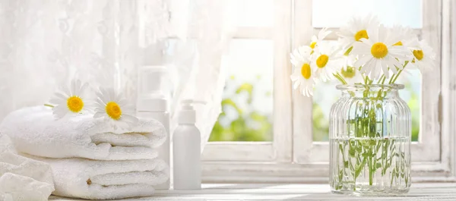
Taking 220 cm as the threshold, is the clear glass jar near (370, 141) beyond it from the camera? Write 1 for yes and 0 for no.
0

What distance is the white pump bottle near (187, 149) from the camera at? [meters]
1.652 m

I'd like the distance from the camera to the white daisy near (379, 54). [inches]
61.0 in

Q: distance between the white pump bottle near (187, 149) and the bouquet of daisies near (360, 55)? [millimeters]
333 mm

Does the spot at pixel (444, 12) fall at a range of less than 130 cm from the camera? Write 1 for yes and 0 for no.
0

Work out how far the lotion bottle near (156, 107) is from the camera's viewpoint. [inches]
65.4 in

